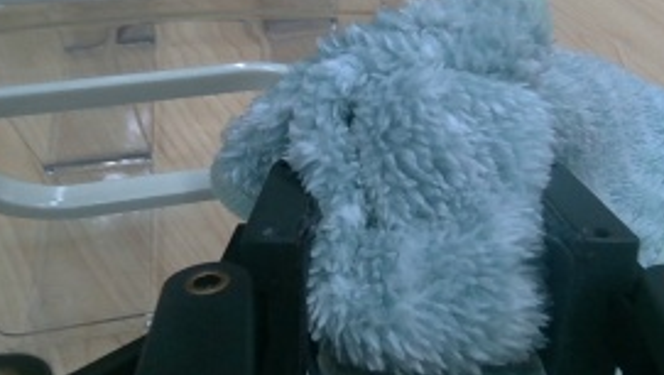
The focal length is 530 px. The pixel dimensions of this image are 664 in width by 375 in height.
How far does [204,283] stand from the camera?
0.071 meters

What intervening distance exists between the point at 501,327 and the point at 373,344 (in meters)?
0.018

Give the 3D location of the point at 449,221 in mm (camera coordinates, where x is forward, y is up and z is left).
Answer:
(81, -5, -18)

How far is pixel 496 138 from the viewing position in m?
0.082

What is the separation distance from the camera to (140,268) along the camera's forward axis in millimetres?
219

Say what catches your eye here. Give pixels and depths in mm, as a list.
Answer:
- fluffy blue-green cloth (437, 187): 81 mm

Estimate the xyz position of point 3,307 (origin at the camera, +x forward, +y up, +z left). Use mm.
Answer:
(211, -45, 124)

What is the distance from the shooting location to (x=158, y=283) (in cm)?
21.6

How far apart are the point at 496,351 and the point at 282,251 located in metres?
0.033

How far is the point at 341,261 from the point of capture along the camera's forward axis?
8.1 cm

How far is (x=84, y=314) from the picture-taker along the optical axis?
0.209 meters

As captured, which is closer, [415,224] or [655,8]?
[415,224]

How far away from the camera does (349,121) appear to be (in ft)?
0.291

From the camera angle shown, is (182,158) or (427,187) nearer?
(427,187)

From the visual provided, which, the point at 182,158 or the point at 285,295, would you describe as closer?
the point at 285,295

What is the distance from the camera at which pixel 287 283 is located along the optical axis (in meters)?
0.074
